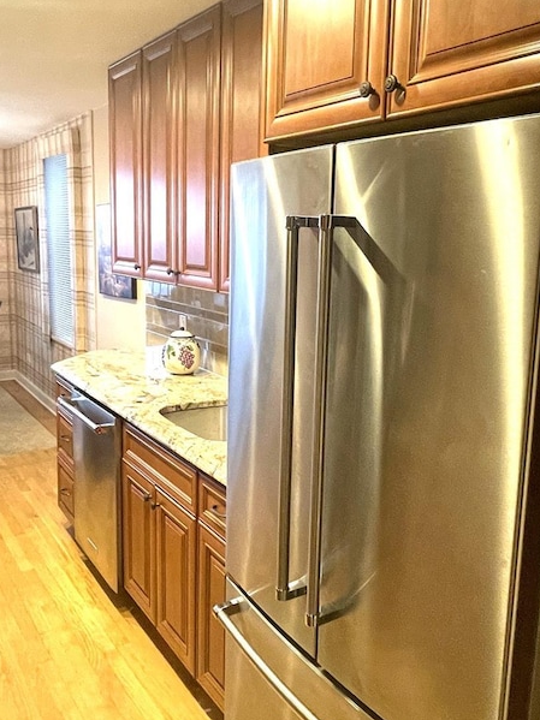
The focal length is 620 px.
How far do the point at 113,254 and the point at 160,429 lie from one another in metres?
1.37

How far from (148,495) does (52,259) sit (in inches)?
142

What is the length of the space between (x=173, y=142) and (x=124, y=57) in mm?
677

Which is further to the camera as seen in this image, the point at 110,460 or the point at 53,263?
the point at 53,263

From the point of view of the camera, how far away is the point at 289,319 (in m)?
1.26

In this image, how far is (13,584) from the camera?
9.65 ft

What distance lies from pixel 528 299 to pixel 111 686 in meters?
2.12

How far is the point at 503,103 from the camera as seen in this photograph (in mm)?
1041

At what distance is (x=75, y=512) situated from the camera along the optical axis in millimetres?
3057

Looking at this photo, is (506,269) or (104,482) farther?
(104,482)

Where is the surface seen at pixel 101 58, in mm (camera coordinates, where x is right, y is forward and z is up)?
(-797, 2945, 1432)

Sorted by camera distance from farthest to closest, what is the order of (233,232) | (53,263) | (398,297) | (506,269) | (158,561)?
(53,263) > (158,561) > (233,232) > (398,297) > (506,269)

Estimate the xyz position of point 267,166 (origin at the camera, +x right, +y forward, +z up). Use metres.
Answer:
(0.00, 1.36, 0.43)

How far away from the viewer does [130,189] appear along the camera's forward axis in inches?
115

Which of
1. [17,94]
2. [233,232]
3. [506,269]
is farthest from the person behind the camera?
[17,94]

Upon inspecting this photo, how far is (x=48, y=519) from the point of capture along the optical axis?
11.8 feet

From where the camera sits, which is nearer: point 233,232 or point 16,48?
point 233,232

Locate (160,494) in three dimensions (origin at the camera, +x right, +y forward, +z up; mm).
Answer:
(-383, 2216, -472)

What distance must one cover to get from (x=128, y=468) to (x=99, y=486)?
330 mm

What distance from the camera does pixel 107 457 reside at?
2591mm

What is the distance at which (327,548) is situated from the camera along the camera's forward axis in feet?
4.14

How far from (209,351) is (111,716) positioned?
1540mm

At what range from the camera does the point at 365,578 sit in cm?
119
